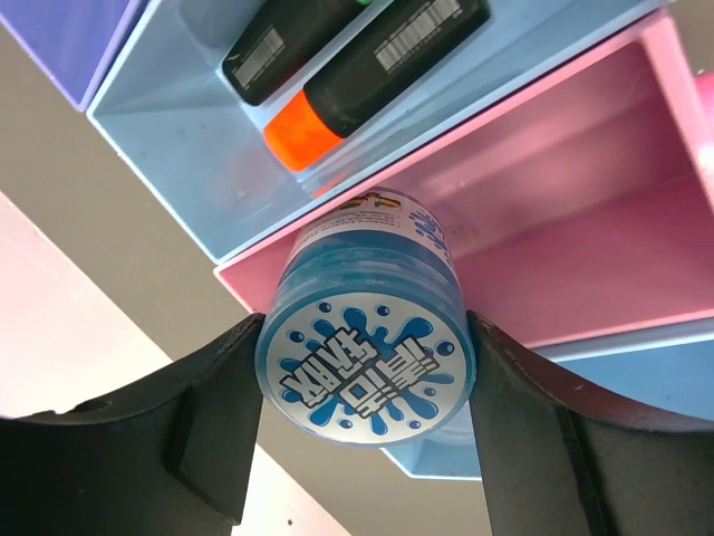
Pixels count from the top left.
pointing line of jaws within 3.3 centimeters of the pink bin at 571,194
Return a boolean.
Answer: false
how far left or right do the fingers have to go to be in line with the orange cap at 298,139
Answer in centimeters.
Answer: left: 3.0 centimeters
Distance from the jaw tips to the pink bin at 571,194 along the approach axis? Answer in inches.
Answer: 2.0 inches
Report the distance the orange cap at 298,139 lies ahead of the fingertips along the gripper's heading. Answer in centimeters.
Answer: 8.3 centimeters
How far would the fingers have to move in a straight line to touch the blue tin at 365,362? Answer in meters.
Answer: 0.033 meters
